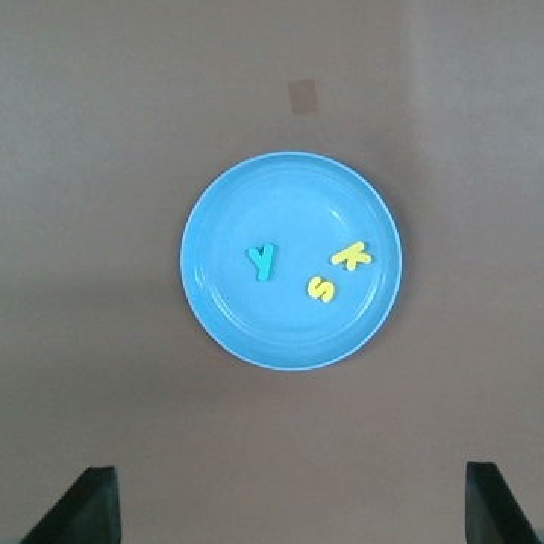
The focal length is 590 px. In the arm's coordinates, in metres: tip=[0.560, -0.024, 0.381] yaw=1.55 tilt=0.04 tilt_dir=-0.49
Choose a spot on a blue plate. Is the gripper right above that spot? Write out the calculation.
Blue plate: pixel (291, 246)
Spot straight below the gripper: (329, 269)
Gap right in the image: about -0.033 m
Gap up in the image: about 0.022 m
Image right, in the arm's axes = (cos(yaw), sin(yaw)) = (cos(1.55), sin(1.55)) = (0.021, 1.000)
Image up, in the arm's axes = (-sin(yaw), cos(yaw)) = (-1.000, 0.021)
Move = gap right * image right + gap up * image up = -0.033 * (0.021, 1.000) + 0.022 * (-1.000, 0.021) = (-0.023, -0.033) m
New position = tip + move = (0.560, -0.024) + (-0.023, -0.033) = (0.537, -0.057) m
Distance to move = sqrt((-0.023)^2 + (-0.033)^2) = 0.040 m
Lined up (within 0.02 m)? 0.040 >= 0.02, so no
